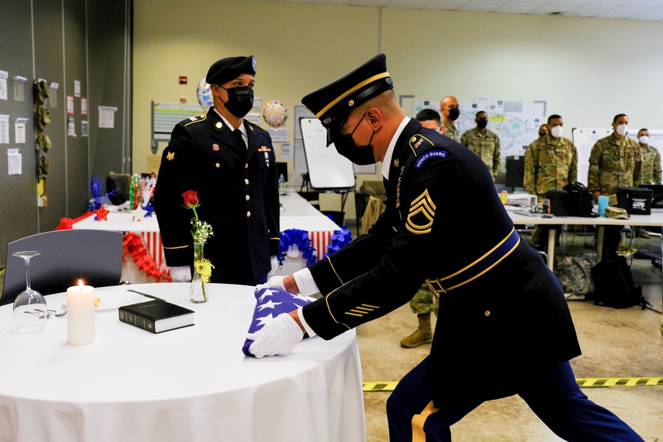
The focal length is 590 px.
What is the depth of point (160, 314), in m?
1.630
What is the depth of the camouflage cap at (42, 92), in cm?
543.0
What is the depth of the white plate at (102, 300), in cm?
188.0
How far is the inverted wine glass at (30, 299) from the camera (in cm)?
158.2
